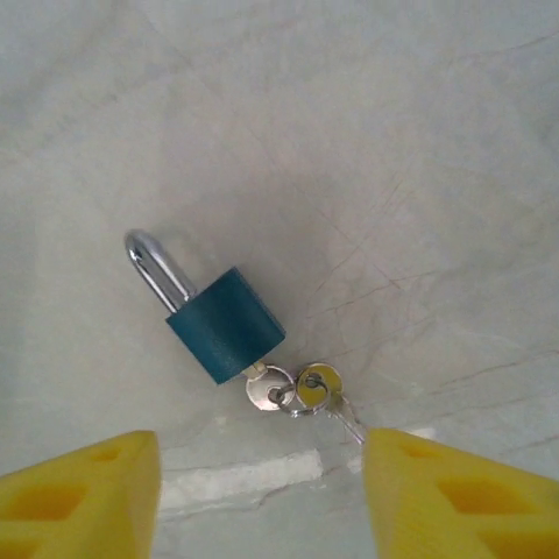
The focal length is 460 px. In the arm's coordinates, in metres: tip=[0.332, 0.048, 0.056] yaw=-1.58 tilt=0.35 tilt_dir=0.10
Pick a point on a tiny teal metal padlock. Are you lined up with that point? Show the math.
Tiny teal metal padlock: pixel (224, 323)
Spot straight below the gripper: (265, 382)
Error right in the image ~ -0.010 m
Error up in the image ~ 0.020 m
Image right, in the arm's axes = (cos(yaw), sin(yaw)) = (cos(-1.58), sin(-1.58)) = (-0.009, -1.000)
Image up, in the arm's axes = (-sin(yaw), cos(yaw)) = (1.000, -0.009)
Move = error right * image right + error up * image up = -0.010 * (-0.009, -1.000) + 0.020 * (1.000, -0.009) = (0.020, 0.010) m
Target = tip + move = (0.332, 0.048) + (0.020, 0.010) = (0.352, 0.058) m
Distance to move = sqrt(0.020**2 + 0.010**2) = 0.022 m
Lined up (within 0.02 m)? 0.022 >= 0.02, so no
